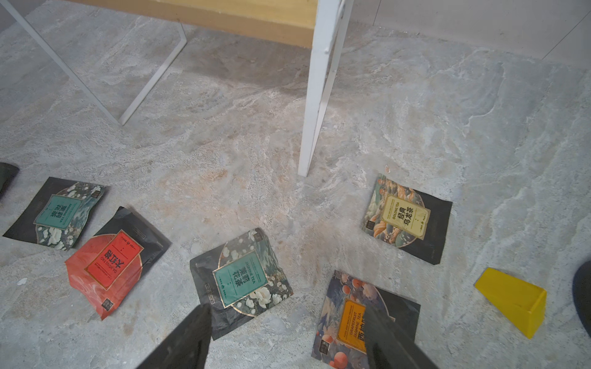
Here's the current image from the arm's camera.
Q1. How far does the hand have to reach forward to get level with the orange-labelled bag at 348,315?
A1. 2.9 in.

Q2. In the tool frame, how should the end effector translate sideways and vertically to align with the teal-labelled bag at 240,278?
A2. Left by 2.0 in, then down by 3.4 in.

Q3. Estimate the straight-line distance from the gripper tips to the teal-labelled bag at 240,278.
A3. 5.6 in.

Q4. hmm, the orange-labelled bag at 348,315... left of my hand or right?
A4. Right.

